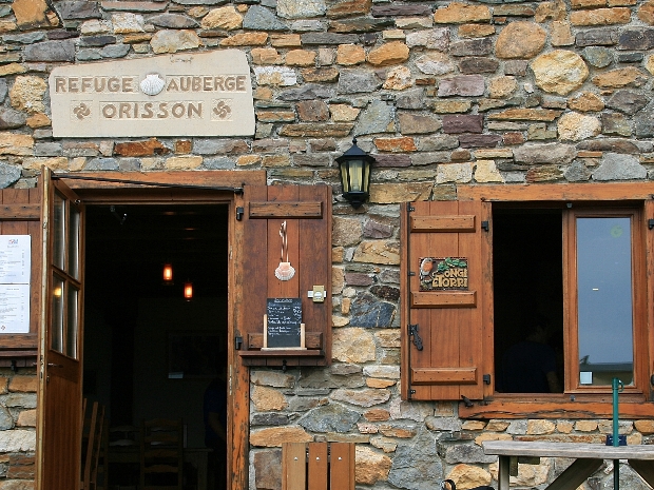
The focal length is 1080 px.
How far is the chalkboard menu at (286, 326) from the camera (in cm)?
700.8
